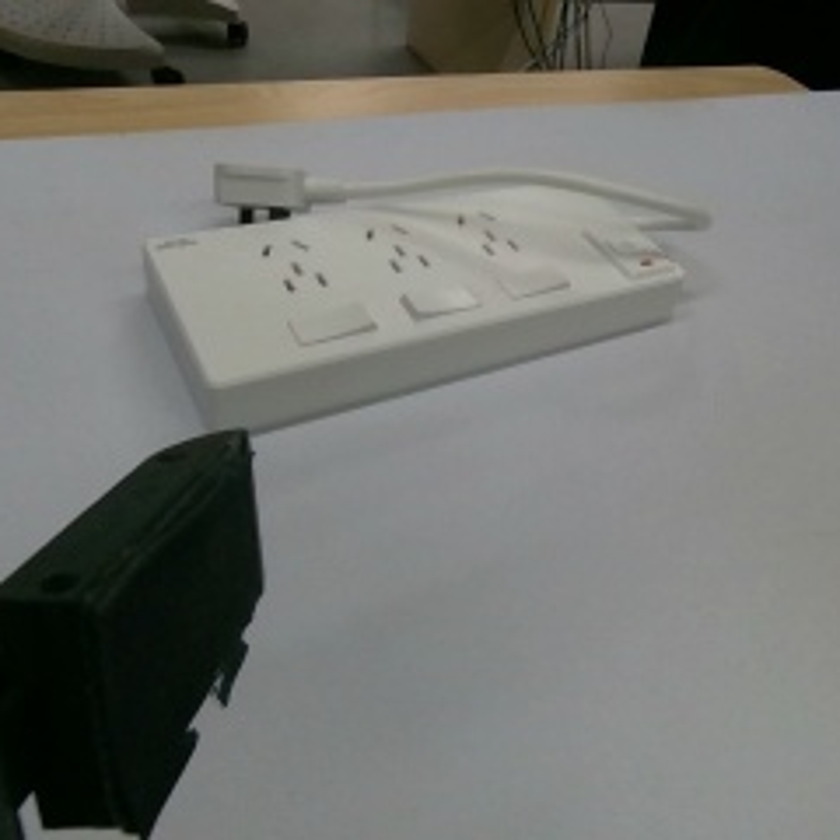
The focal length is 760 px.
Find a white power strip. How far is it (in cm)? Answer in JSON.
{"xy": [330, 309], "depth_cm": 27.5}
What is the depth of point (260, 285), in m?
0.28
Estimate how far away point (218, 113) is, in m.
0.45
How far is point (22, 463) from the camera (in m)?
0.24
